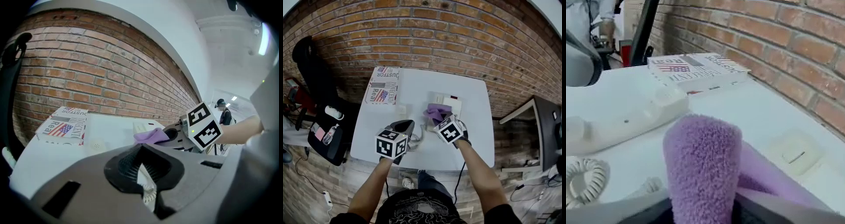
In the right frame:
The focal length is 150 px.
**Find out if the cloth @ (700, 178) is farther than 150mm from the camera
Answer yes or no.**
No.

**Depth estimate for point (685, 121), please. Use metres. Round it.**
The depth is 0.08m.

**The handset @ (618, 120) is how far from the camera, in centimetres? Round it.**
Approximately 20cm.

